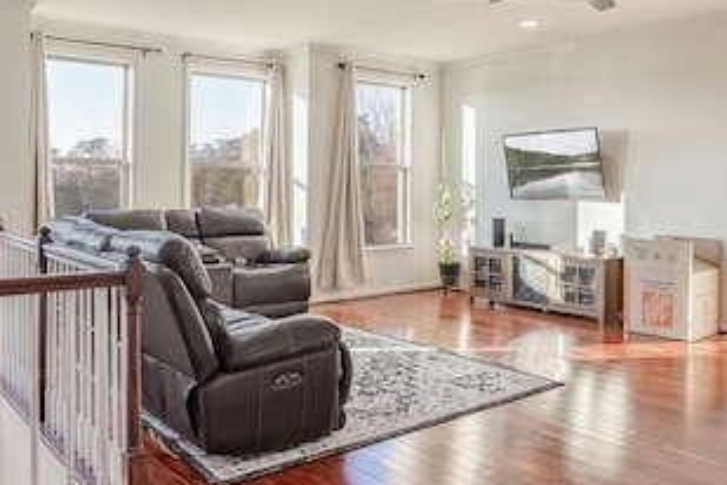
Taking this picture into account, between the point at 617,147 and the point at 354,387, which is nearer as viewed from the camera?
the point at 354,387

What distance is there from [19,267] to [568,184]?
4.93 meters

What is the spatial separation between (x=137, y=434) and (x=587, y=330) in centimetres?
441

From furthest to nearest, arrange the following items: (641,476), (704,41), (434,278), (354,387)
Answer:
(434,278) → (704,41) → (354,387) → (641,476)

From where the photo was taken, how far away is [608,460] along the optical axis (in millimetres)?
3437

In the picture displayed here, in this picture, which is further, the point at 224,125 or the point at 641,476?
the point at 224,125

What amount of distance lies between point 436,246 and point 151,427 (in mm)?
5319

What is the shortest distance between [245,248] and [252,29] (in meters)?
2.09

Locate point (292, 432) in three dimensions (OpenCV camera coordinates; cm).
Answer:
(-33, 91, 368)

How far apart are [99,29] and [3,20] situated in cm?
97

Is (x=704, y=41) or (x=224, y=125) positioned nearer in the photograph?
(x=704, y=41)

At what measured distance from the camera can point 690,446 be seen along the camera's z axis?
11.7 ft

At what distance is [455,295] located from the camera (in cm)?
823

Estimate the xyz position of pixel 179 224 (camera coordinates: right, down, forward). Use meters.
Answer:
(-1.66, -0.19, 6.86)

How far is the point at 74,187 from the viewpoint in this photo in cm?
683

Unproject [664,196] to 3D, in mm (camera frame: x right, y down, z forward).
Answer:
(2830, -434, 6464)

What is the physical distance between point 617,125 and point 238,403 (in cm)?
488

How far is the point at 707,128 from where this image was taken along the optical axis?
6.08 metres

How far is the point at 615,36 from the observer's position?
6714 millimetres

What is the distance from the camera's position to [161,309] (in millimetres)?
3537

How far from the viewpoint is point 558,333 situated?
246 inches

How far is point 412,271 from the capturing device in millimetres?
8691

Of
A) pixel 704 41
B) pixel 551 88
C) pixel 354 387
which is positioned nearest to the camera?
pixel 354 387
